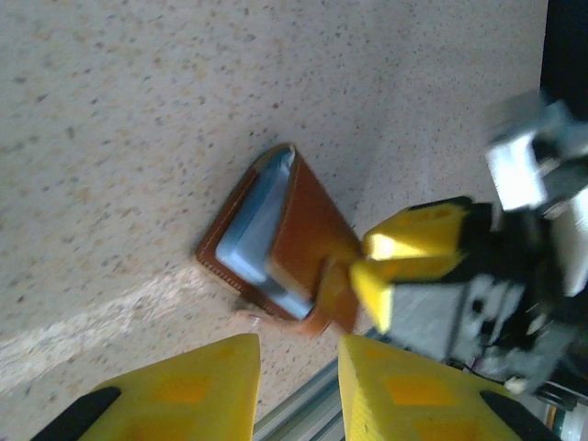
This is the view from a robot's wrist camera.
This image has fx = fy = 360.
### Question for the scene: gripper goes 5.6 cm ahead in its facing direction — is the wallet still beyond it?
Yep

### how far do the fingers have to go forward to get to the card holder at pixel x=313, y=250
9.9 cm

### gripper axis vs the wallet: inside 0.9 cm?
Nope

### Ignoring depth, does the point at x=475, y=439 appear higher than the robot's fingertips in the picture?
Nope

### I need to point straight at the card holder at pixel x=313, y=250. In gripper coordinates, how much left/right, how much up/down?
0.8 cm right; 3.0 cm down

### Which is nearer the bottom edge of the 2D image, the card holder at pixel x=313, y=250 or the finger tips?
The finger tips

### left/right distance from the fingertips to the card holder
0.8 cm right

